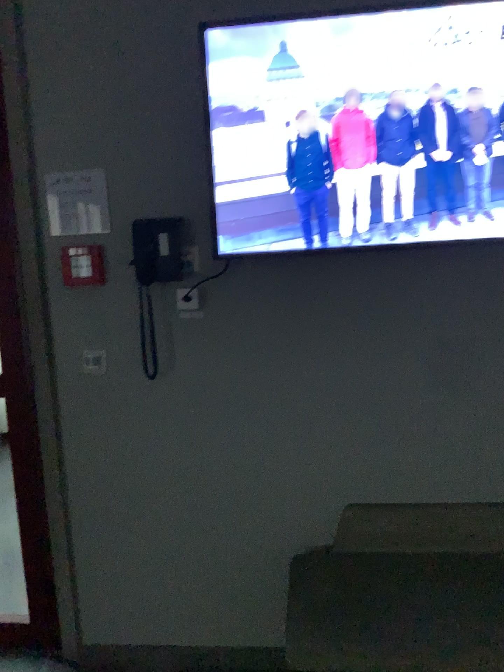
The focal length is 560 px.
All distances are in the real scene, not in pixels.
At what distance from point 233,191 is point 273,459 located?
0.92 meters

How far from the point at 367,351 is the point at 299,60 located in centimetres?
94

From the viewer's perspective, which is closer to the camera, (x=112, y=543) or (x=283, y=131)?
(x=283, y=131)

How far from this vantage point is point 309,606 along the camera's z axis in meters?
1.60

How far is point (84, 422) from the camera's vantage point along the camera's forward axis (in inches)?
79.5

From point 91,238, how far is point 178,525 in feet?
3.48

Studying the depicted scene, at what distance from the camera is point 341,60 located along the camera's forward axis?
5.59 ft

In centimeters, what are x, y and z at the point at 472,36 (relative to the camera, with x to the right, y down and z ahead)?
(65, -86, 165)

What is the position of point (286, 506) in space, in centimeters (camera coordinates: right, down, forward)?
(12, 62, 197)

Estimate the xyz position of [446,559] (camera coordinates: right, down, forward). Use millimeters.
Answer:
(627, 739, 1799)

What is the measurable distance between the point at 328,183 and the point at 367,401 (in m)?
0.73

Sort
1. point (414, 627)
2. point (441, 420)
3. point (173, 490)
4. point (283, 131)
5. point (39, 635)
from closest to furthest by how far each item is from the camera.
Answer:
1. point (414, 627)
2. point (283, 131)
3. point (441, 420)
4. point (173, 490)
5. point (39, 635)

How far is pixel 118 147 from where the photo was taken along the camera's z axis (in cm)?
188

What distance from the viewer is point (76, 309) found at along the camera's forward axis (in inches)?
77.6

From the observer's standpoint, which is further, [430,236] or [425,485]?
[425,485]

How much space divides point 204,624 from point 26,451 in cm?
92

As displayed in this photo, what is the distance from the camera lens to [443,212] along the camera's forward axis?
173 cm

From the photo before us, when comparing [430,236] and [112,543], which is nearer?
[430,236]

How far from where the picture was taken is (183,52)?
1.81 meters

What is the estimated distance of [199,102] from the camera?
1.83m

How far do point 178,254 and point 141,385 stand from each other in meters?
0.49

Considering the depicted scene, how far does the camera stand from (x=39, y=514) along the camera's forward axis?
213cm

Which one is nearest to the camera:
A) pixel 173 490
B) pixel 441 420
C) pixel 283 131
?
pixel 283 131
